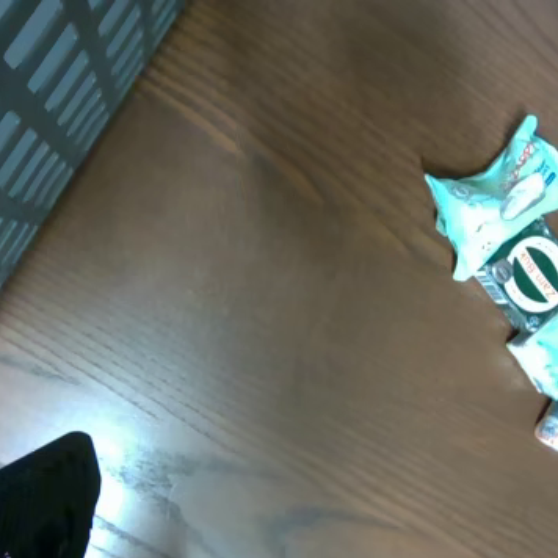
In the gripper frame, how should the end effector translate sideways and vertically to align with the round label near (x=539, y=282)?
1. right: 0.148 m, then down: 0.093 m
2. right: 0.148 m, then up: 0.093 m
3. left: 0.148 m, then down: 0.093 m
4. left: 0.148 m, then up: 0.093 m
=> 1.
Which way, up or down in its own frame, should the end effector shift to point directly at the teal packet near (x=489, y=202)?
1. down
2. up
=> 1.
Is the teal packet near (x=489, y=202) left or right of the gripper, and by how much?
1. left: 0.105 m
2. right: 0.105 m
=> 2.
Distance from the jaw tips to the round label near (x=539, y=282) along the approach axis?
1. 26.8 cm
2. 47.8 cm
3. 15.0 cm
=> 1.
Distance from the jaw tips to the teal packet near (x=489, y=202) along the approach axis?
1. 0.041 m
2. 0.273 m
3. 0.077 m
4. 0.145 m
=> 2.
